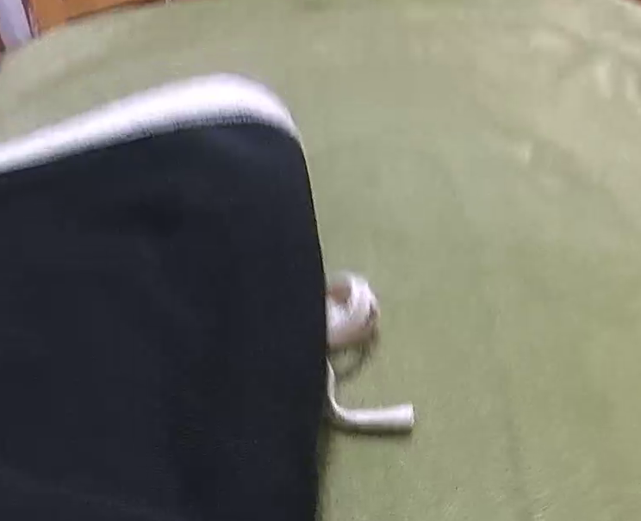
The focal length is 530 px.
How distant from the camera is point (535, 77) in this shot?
0.499m

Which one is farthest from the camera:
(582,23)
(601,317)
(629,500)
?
(582,23)

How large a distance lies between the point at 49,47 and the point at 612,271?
40.74 inches

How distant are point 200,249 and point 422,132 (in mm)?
245

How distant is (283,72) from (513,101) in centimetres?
23.3

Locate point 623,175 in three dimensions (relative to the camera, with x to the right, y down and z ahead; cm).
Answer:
(21.4, -7.4, 33.7)

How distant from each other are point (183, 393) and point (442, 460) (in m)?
0.093

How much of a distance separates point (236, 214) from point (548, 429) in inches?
5.73

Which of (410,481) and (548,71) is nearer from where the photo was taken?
(410,481)

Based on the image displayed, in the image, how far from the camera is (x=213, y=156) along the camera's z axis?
0.235 metres

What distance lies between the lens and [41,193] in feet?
0.811

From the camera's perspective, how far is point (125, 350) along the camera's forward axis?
174 millimetres

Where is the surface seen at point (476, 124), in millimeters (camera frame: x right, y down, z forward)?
(121, -112, 400)

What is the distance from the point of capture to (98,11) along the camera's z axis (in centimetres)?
98.8

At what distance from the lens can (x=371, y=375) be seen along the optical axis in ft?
0.691

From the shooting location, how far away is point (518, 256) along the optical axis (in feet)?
0.873

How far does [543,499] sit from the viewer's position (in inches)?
6.30

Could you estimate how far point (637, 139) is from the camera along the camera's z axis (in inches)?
15.26

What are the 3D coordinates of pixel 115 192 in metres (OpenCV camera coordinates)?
(-0.093, -0.035, 0.235)

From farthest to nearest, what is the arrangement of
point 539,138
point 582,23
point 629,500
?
point 582,23 > point 539,138 > point 629,500

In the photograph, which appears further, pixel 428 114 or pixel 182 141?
pixel 428 114

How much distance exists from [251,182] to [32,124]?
0.485 m

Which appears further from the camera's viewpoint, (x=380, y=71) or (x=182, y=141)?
(x=380, y=71)
